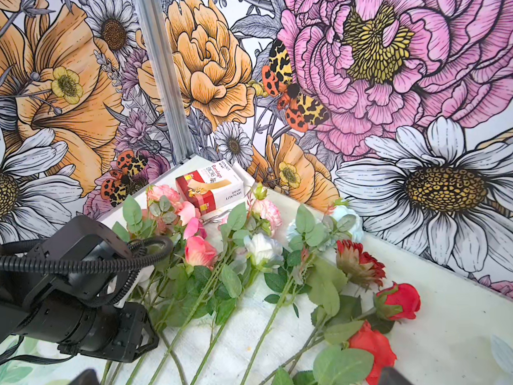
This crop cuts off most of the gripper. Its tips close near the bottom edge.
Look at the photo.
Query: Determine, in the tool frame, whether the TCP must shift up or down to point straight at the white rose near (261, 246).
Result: Down.
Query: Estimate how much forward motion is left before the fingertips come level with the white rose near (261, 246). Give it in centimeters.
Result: 34.7 cm.
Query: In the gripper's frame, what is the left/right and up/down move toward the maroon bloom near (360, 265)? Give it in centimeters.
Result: Right by 19.0 cm and down by 16.3 cm.
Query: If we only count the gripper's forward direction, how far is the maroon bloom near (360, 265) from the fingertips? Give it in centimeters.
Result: 29.8 cm.
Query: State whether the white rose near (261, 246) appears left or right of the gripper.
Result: Right.
